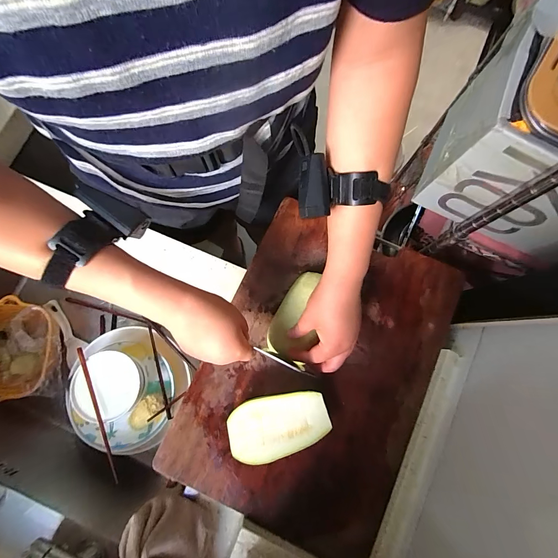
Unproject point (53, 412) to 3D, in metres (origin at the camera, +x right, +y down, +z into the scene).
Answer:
(-0.495, 0.295, 0.681)

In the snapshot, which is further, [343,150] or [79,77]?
[343,150]

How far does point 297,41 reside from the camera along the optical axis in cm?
23.4

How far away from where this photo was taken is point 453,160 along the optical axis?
1.259ft

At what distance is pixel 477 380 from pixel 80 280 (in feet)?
1.826

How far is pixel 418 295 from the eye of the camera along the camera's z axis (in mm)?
526

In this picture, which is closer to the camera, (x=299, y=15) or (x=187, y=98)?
(x=299, y=15)

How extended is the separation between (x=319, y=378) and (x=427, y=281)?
25.1 cm

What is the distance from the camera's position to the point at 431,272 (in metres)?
0.537

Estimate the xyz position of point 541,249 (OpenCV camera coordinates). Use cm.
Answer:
(37.0, -4.1, 43.1)

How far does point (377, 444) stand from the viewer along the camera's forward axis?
0.482 meters

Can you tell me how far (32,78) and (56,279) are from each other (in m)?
0.173

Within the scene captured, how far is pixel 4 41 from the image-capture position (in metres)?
0.171

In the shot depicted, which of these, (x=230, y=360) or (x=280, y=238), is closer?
(x=230, y=360)

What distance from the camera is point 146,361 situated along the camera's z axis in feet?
2.134

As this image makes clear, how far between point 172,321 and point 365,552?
440mm

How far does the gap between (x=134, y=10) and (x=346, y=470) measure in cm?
57.0

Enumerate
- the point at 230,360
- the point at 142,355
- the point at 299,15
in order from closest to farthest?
the point at 299,15
the point at 230,360
the point at 142,355

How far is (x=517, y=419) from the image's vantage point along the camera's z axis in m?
0.420

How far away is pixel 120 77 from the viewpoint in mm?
206

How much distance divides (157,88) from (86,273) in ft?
0.607

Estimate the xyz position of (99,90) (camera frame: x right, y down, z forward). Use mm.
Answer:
(-122, -127, 211)

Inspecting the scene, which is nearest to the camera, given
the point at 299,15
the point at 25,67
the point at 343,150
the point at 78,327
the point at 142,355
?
the point at 25,67
